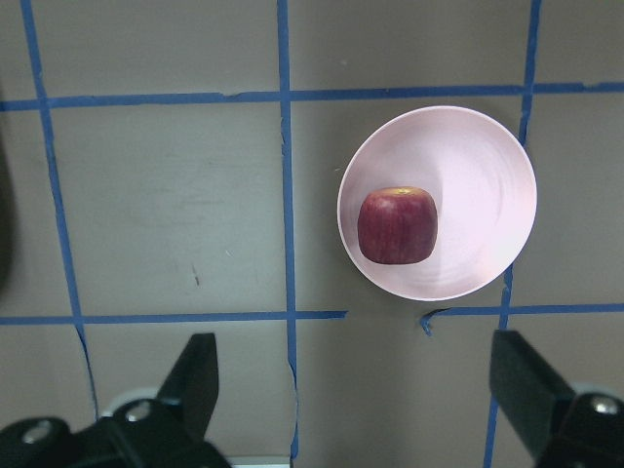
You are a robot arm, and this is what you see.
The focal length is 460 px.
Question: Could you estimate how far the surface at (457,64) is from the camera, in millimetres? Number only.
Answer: 440

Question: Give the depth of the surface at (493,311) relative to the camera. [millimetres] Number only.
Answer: 512

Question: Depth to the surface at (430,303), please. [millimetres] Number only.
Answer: 509

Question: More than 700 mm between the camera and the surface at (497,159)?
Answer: No

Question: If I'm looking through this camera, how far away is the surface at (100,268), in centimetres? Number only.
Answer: 49.5

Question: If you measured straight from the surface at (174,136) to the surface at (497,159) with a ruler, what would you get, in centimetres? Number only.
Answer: 32.3

